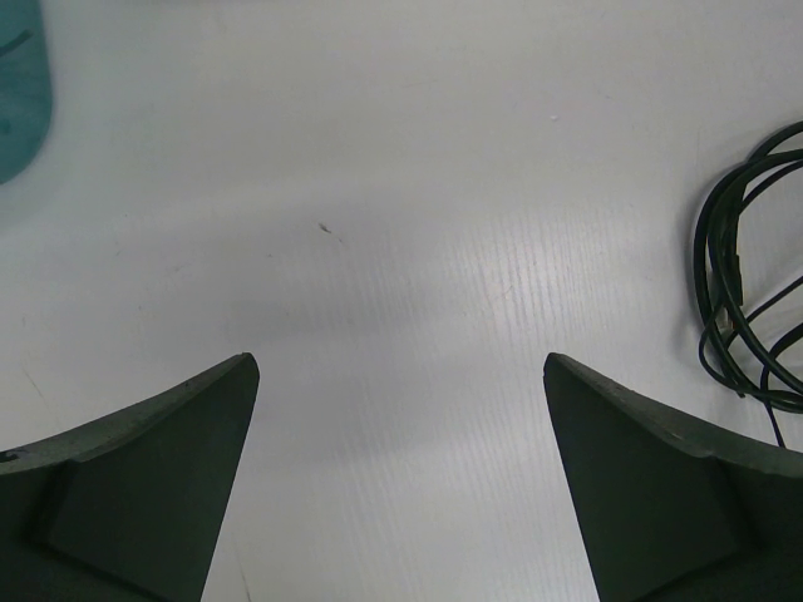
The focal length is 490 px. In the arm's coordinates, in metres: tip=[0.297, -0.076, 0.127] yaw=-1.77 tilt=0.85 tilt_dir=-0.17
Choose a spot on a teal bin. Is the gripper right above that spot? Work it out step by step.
Teal bin: pixel (26, 93)
Going straight down, the gripper lands at: (409, 332)
Gap right in the picture ≈ -0.203 m
Gap up in the picture ≈ 0.127 m
Picture right, in the arm's axes = (cos(yaw), sin(yaw)) = (cos(-1.77), sin(-1.77)) = (-0.198, -0.980)
Picture up, in the arm's axes = (-sin(yaw), cos(yaw)) = (0.980, -0.198)
Move = gap right × picture right + gap up × picture up = -0.203 × (-0.198, -0.980) + 0.127 × (0.980, -0.198) = (0.165, 0.174) m
Goal = tip + move = (0.297, -0.076) + (0.165, 0.174) = (0.462, 0.098) m
Length of the move = √(0.165² + 0.174²) = 0.240 m
Lined up (within 0.02 m)? 0.240 ≥ 0.02, so no
